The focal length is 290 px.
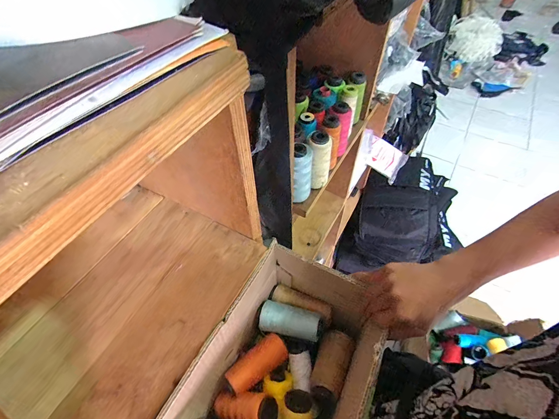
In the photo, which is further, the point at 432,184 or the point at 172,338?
the point at 432,184

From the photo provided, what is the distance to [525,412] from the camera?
19.2 centimetres

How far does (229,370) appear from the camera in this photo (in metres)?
0.463

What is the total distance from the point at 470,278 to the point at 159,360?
0.393 metres

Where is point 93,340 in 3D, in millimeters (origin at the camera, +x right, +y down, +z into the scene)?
(-234, 166, 361)

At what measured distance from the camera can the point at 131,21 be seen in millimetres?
219

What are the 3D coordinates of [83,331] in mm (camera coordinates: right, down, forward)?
(-251, 156, 368)

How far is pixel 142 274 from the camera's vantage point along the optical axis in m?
0.412

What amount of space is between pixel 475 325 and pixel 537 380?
1.066m

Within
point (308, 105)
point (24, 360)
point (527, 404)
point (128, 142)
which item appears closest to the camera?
point (128, 142)

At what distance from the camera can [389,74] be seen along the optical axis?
74.9 centimetres

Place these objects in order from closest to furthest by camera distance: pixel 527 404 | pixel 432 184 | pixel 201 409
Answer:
1. pixel 527 404
2. pixel 201 409
3. pixel 432 184

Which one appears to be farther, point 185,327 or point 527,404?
point 185,327

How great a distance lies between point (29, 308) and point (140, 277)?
0.145 meters

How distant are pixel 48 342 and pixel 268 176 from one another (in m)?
0.360

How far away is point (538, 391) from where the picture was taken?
192 millimetres

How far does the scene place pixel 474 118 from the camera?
2.205 metres

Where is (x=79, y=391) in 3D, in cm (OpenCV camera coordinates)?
(-23.0, 20.9, 33.0)

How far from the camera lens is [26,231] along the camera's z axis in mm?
123

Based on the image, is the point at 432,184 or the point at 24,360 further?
the point at 432,184

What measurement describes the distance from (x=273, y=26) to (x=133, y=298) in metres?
0.373

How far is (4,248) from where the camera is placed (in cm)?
11.9

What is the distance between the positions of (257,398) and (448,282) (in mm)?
325
